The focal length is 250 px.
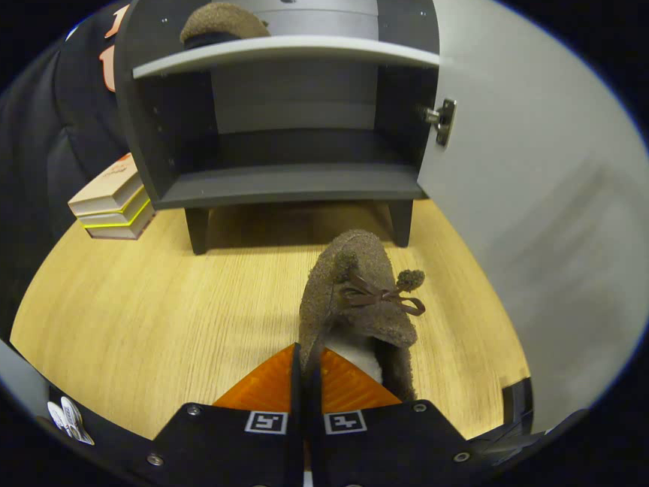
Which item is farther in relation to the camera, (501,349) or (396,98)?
(396,98)

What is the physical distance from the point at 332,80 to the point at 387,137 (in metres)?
0.193

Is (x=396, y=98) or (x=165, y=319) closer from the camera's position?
(x=165, y=319)

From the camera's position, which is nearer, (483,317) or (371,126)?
(483,317)

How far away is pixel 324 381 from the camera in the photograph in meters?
0.097

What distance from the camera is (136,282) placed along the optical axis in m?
0.315

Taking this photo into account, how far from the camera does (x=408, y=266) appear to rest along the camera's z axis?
1.216 ft

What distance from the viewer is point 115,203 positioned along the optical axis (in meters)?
0.319

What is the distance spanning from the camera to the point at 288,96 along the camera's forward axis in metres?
0.436

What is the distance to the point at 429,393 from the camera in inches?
8.86

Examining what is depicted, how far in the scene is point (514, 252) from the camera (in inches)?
6.02

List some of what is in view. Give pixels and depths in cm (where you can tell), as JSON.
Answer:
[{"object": "dark grey shoe cabinet", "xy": [286, 185], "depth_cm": 29.4}, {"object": "wooden table", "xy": [143, 320], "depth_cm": 27.0}, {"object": "brown fuzzy shoe", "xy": [357, 289]}]

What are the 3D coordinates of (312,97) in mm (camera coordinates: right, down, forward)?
(-19, -361, 443)

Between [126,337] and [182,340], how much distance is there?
0.336 ft

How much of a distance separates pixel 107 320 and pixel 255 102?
55.9 cm

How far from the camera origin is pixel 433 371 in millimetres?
247

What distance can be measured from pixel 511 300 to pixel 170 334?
387 mm

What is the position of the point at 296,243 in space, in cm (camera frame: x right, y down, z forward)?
(-4.5, 0.1, 39.7)
